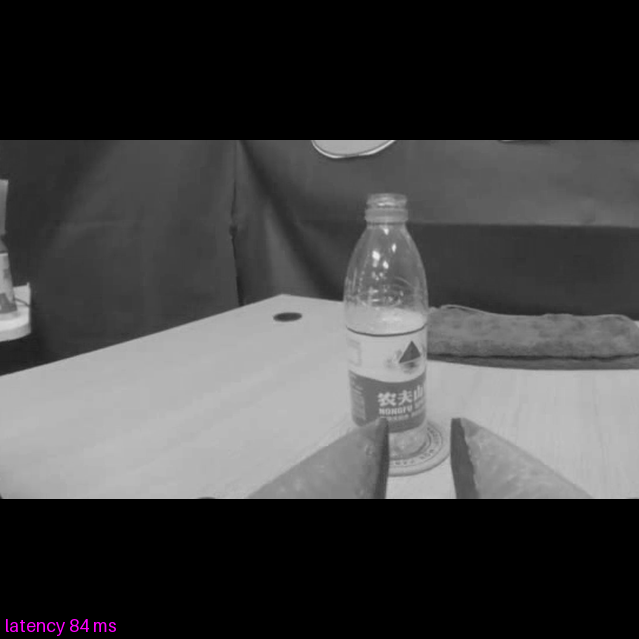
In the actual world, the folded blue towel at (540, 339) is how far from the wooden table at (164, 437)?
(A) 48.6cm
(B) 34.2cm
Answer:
(A) 48.6cm
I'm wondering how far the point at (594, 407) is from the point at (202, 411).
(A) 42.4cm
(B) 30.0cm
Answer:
(A) 42.4cm
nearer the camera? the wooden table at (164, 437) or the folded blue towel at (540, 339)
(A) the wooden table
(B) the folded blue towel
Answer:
(A) the wooden table
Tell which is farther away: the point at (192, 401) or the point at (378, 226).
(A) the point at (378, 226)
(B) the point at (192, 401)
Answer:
(B) the point at (192, 401)
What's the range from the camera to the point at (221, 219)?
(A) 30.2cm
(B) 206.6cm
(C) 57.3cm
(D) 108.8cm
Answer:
(D) 108.8cm
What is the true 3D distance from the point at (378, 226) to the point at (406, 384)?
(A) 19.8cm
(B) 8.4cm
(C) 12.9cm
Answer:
(C) 12.9cm
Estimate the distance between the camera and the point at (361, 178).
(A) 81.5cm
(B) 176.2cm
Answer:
(A) 81.5cm
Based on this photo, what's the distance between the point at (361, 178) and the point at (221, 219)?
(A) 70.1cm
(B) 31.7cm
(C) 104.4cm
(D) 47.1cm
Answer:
(D) 47.1cm
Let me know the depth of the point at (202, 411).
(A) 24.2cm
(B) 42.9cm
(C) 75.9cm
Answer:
(B) 42.9cm
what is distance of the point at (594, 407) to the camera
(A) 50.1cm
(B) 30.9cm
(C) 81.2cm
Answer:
(B) 30.9cm
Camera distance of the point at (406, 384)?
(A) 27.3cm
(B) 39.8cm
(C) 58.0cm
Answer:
(A) 27.3cm
